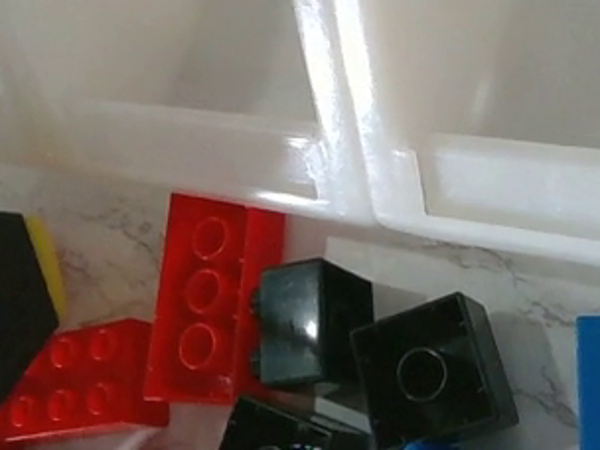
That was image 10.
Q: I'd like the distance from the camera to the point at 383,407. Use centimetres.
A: 19.2
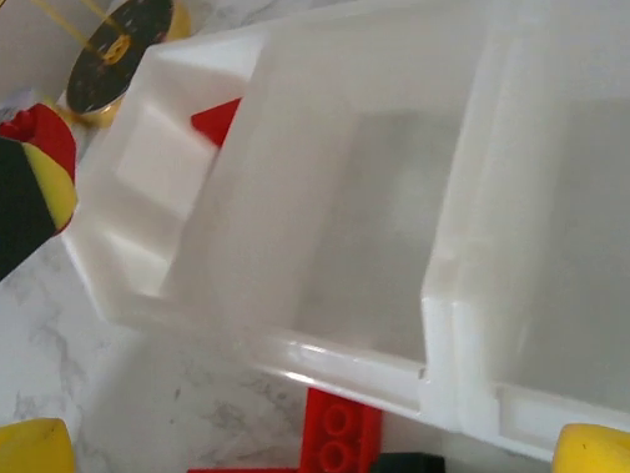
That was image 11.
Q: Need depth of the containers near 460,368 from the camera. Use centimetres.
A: 17.0
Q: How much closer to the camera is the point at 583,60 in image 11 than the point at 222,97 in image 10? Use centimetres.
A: 5.4
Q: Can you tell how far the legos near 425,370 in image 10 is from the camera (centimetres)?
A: 19.0
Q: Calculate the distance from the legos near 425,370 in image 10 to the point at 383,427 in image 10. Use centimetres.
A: 1.7
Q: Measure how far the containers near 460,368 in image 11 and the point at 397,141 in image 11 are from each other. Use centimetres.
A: 16.0
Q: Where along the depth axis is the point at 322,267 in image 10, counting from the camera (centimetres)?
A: 20.2
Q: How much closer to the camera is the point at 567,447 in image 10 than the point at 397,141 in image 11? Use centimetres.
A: 10.4
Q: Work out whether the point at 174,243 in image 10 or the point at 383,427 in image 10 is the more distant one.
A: point at 174,243 in image 10
